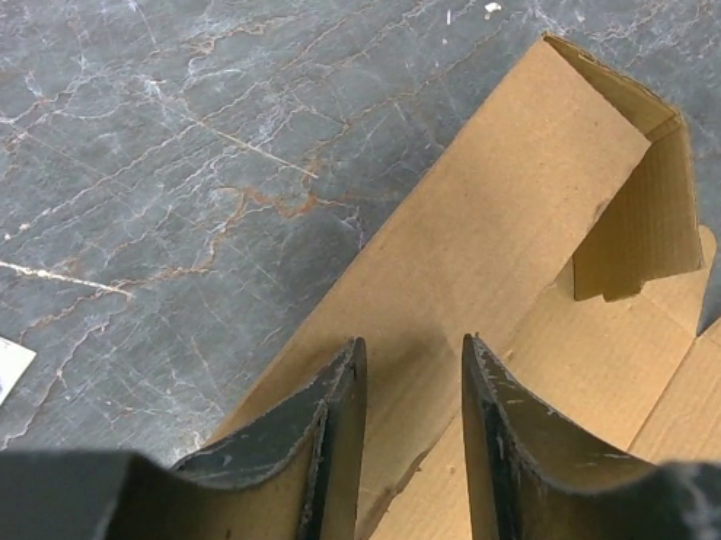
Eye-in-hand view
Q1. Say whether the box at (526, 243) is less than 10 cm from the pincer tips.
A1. Yes

